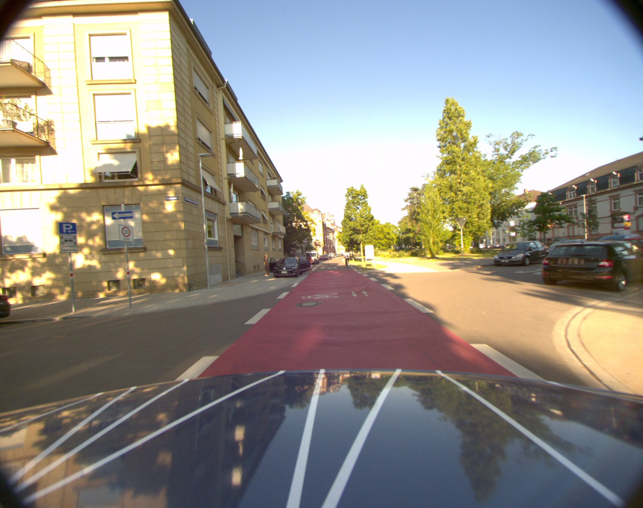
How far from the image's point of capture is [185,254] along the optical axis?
1110 centimetres

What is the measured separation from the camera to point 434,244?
25.2 m

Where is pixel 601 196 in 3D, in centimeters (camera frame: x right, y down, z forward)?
(4953, -1073, 4010)

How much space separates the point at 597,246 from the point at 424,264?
12479 mm

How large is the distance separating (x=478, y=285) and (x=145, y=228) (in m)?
14.9

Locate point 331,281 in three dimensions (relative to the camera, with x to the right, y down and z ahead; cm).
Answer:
(46, 138, 1227)

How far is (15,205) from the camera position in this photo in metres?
10.6

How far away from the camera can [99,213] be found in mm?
10873

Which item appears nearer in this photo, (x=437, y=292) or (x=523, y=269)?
(x=437, y=292)

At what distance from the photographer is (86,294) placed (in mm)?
10881

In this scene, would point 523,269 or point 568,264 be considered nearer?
point 568,264

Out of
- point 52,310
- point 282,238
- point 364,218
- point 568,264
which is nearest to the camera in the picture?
point 568,264

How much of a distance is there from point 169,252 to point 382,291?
10.1m

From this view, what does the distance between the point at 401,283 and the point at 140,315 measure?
1014 centimetres

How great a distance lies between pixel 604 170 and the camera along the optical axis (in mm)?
41863

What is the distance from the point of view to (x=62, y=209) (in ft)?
35.3

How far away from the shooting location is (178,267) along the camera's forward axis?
1102 cm

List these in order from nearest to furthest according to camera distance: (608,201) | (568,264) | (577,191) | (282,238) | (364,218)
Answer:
(568,264), (364,218), (282,238), (608,201), (577,191)

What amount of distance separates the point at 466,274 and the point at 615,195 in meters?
50.3

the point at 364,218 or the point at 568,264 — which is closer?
the point at 568,264

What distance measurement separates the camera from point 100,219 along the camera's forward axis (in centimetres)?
1088

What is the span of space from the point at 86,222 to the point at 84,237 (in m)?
0.74

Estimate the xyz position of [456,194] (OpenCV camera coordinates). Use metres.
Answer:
(16.45, -7.63, 27.70)
